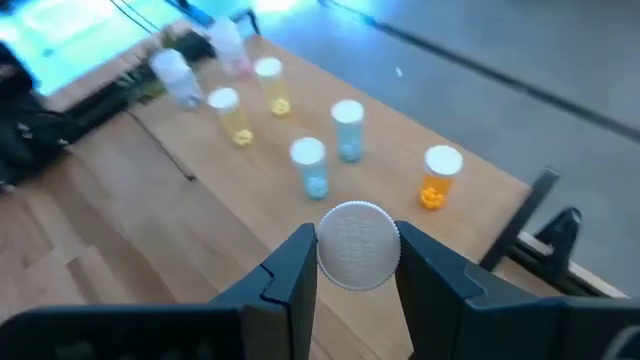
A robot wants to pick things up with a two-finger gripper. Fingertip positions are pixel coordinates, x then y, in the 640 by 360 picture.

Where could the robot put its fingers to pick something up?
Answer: [[211, 130], [255, 111]]

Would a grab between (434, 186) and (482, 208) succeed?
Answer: No

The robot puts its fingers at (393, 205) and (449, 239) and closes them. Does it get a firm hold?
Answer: No

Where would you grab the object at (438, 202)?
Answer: [[407, 172], [466, 191]]

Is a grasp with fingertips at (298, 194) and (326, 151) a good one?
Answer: Yes

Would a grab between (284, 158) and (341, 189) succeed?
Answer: Yes

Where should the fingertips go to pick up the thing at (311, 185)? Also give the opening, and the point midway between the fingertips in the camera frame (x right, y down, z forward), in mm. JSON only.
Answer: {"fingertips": [[285, 178], [338, 166]], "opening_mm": 48, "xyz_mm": [-13, -7, 282]}

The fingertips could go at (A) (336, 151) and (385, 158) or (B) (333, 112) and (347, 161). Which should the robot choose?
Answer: B

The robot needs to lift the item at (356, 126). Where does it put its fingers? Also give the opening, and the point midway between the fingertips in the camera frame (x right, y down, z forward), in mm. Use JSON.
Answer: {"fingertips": [[320, 125], [379, 142]], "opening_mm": 58, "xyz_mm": [20, -43, 299]}

